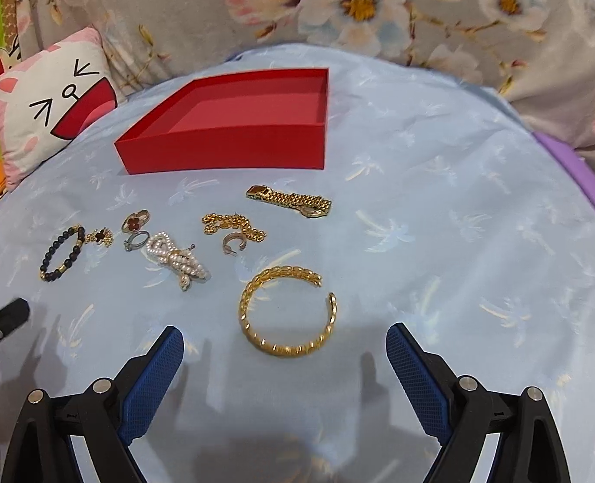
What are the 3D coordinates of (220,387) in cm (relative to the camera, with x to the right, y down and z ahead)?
(-4.1, 7.9, 12.6)

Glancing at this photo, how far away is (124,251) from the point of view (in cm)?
19.6

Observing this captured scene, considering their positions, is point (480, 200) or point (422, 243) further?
point (480, 200)

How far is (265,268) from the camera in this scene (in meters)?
0.180

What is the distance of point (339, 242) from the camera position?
194 millimetres

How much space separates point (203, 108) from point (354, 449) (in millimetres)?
487

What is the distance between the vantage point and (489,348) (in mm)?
130

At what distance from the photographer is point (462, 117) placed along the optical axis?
0.336m

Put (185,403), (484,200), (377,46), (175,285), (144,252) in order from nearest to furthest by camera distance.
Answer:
(185,403), (175,285), (144,252), (484,200), (377,46)

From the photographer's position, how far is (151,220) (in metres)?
0.221

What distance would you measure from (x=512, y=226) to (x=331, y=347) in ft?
0.703

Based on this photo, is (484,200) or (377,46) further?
(377,46)

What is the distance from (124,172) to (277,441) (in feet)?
1.115

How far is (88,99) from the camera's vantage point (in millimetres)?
416

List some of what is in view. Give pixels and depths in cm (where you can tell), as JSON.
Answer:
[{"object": "gold cuff bangle", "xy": [286, 312]}, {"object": "empty red box", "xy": [237, 129], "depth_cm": 23.1}, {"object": "black bead bracelet", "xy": [60, 253]}]

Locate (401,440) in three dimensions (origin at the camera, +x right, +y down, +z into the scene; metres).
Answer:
(0.055, 0.100, 0.102)

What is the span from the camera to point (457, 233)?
0.641 ft

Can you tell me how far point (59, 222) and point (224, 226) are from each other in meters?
0.236
